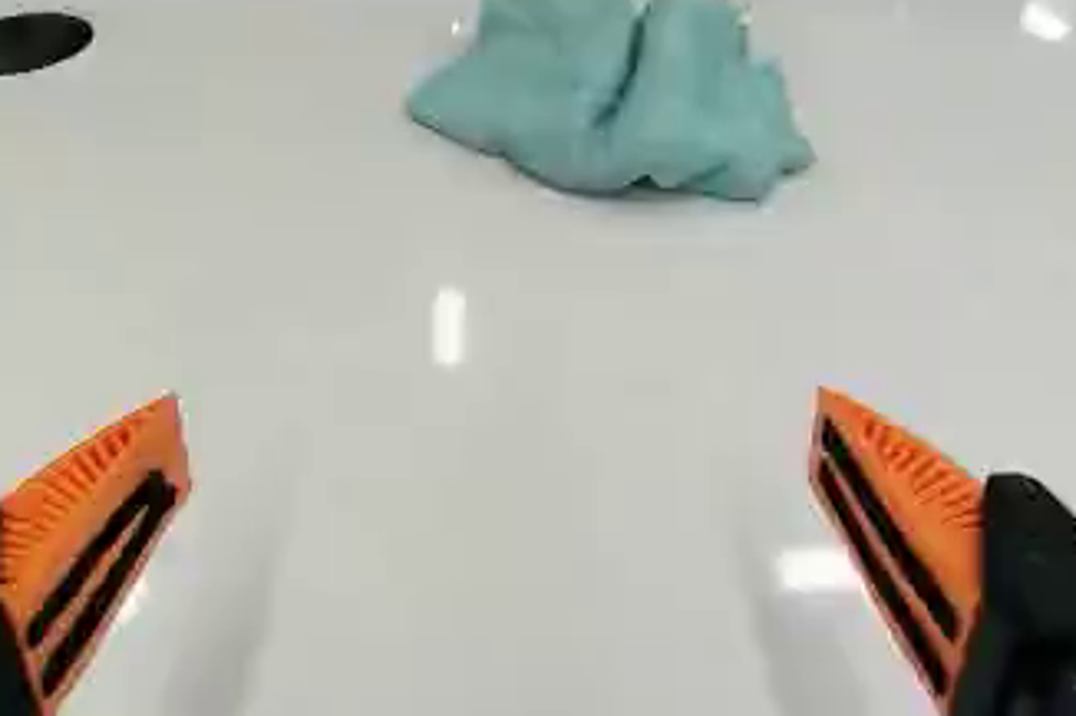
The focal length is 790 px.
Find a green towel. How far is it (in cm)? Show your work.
Position in the image: (592, 97)
Edges: (480, 28), (811, 161)
Size in pixels = √((811 − 480)² + (161 − 28)²) = 357 px
True size ≈ 20.4 cm
Depth = focal length × true size / size in pixels = 790 × 20.4 / 357 = 45.1 cm
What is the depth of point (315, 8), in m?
0.56
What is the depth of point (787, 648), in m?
0.23
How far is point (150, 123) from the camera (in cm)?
43.8
